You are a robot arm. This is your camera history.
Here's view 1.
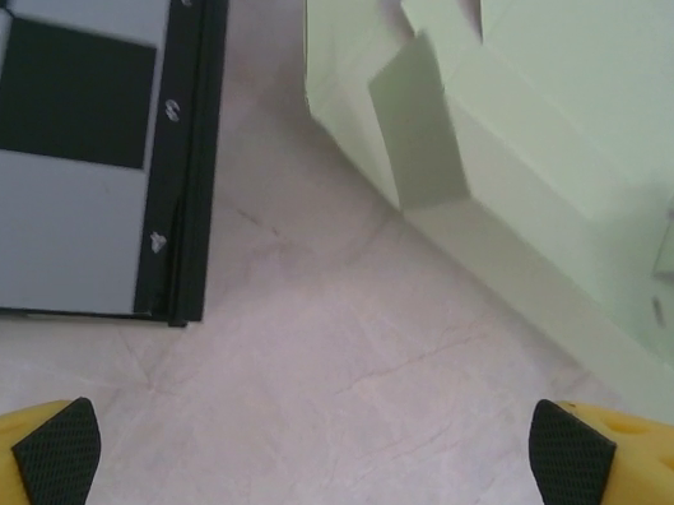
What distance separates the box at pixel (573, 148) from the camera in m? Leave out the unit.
0.264

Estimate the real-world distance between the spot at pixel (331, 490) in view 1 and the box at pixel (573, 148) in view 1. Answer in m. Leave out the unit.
0.204

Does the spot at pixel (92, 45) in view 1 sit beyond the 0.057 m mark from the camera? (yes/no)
Yes

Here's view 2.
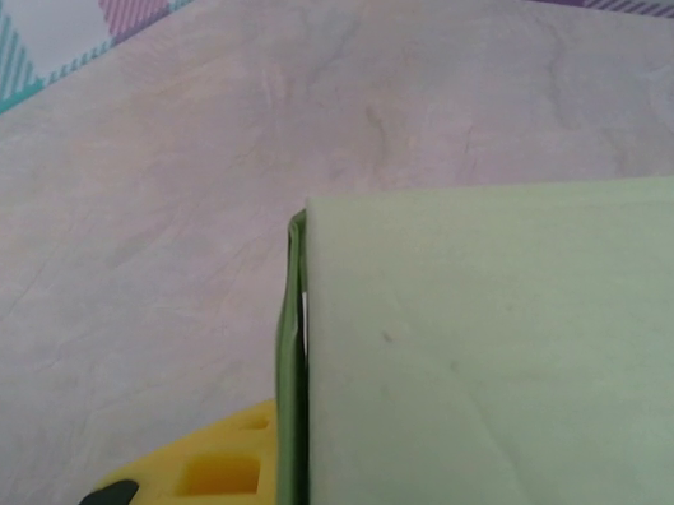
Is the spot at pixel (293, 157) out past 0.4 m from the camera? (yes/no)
No

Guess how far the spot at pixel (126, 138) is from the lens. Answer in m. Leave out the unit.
0.323

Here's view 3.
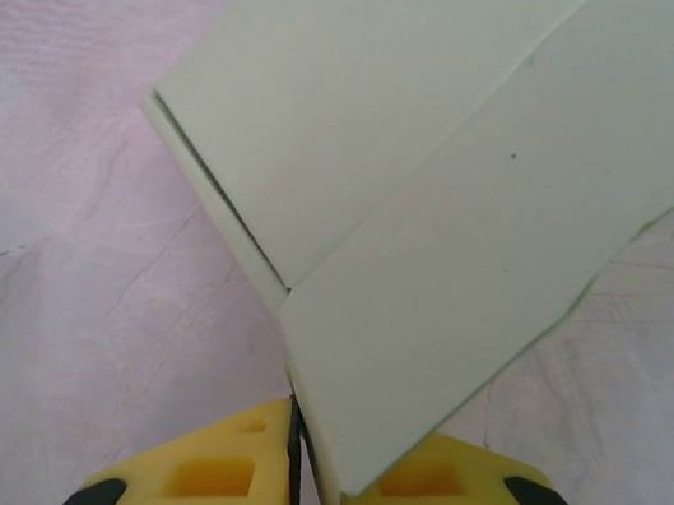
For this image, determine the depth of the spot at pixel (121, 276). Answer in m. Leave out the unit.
0.171

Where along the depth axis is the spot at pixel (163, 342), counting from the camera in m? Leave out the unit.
0.151

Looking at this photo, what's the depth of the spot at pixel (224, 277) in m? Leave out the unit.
0.157

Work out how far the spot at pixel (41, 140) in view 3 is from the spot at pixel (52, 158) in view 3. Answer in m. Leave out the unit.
0.020

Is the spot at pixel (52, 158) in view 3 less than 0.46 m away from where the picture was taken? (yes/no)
Yes

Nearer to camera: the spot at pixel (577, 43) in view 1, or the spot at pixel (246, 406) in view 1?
spot at pixel (246, 406) in view 1

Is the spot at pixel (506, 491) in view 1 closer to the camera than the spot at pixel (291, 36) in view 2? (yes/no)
Yes

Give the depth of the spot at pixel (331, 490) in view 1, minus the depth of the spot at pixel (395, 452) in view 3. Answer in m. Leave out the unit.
0.119

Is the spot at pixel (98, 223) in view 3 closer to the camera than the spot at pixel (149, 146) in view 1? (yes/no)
No

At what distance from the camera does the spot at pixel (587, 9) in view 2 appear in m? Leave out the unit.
0.455

